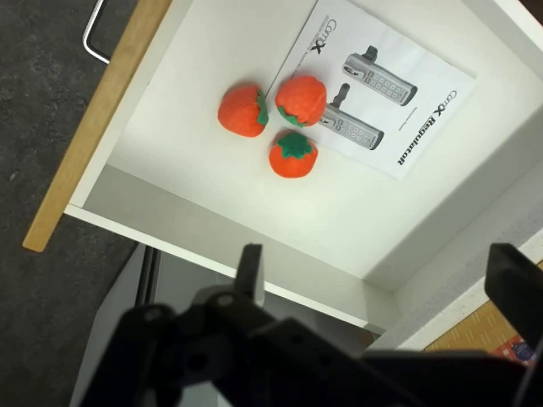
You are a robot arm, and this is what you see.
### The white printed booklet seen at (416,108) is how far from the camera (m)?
About 0.480 metres

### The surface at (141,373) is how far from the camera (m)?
About 0.089 metres

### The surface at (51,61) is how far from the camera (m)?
About 1.106 metres

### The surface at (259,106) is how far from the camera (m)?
About 0.423 metres

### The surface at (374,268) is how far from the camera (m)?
About 0.626 metres

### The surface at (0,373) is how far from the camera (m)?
About 1.806 metres

